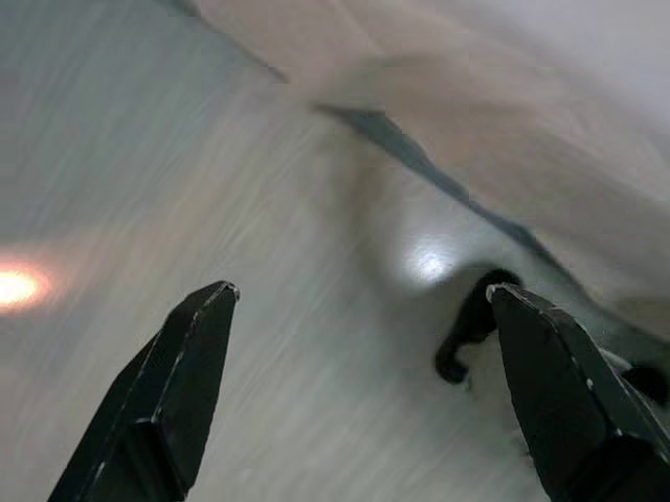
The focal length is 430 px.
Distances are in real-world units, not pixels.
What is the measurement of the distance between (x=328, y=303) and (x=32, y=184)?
0.640 m

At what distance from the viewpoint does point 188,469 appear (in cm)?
7.9

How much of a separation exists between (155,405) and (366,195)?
613 millimetres

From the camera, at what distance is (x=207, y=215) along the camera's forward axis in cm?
72.4

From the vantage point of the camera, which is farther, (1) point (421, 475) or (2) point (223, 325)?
(1) point (421, 475)

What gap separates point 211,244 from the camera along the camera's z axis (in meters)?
0.718

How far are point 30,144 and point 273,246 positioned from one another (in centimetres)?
56.8

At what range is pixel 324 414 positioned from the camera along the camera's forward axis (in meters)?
0.708

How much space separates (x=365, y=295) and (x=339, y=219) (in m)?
0.127

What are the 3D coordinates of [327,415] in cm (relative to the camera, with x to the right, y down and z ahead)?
(-2.1, 27.4, 70.7)

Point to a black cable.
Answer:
(472,324)

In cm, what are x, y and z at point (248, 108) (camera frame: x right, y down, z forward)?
(-14.9, -23.4, 70.0)

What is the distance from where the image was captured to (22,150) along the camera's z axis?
0.851m

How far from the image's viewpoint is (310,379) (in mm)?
707

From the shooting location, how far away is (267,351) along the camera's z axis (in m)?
0.716

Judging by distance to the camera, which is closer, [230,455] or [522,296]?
[522,296]

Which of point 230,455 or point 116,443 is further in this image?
point 230,455

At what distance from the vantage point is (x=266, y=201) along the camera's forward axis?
0.705 m
